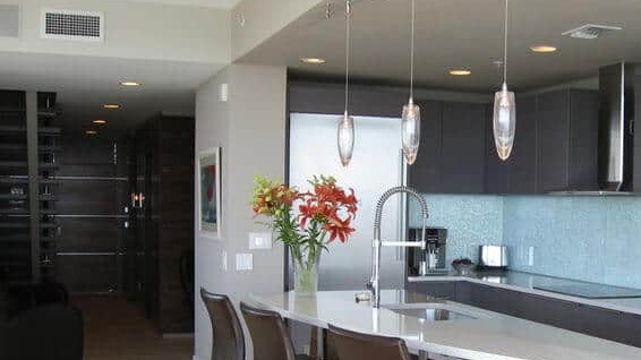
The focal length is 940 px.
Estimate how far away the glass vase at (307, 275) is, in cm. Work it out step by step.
Opposite edges: (306, 262), (306, 294)
Actual size ≈ 17.7 cm
Size in pixels = 294 - 262 = 32 px
Depth = focal length · actual size / size in pixels = 940 · 17.7 / 32 = 519.9 cm
